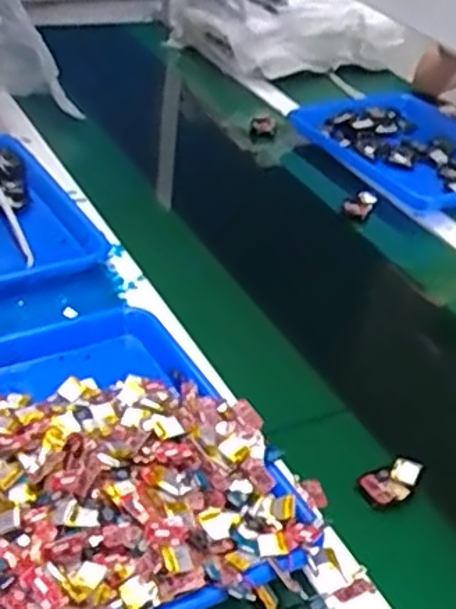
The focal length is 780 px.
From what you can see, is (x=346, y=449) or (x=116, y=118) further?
(x=116, y=118)

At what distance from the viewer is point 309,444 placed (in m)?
0.664

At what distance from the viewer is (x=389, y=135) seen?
1166 millimetres

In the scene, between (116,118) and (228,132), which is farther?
(116,118)

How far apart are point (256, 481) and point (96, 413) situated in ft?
0.445

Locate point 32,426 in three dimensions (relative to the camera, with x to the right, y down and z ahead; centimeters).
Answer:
(-15.3, 9.5, 60.4)

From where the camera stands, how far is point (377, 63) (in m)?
1.406

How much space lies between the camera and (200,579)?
1.648 feet

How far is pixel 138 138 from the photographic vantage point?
5.306 feet

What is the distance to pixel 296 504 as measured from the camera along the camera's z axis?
22.26 inches

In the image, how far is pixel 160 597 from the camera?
0.493 meters

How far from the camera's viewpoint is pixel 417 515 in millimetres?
613

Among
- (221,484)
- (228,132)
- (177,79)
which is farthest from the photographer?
(177,79)

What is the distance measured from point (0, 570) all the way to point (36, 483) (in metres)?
0.071

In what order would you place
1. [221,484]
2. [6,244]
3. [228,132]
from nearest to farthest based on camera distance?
[221,484]
[6,244]
[228,132]

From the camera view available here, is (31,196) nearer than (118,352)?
No

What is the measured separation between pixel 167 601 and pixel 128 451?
0.392ft

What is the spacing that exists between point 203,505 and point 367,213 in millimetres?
556

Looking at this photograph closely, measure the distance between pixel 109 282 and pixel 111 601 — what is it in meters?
0.416

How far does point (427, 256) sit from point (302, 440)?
0.509m

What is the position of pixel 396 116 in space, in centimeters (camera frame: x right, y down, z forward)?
(24.9, -27.5, 119.7)

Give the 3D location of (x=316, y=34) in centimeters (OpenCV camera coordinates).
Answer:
(14.2, -43.1, 132.2)

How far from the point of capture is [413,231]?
104.7 cm
